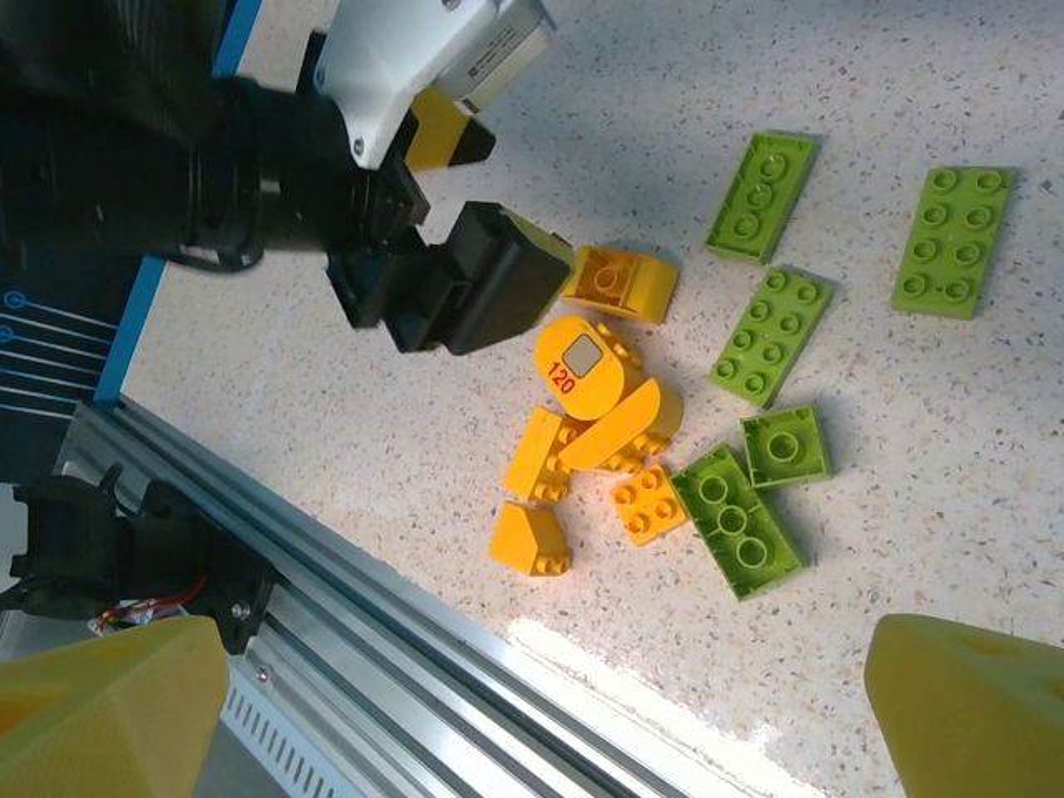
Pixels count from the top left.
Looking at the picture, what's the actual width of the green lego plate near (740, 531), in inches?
1.2 inches
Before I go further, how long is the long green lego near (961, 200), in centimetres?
6.5 centimetres
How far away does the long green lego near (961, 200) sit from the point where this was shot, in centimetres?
27.5 centimetres
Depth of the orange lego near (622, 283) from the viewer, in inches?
13.7 inches
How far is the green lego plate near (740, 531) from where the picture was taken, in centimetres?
28.5 centimetres
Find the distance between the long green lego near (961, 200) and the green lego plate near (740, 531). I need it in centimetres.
17.0 centimetres
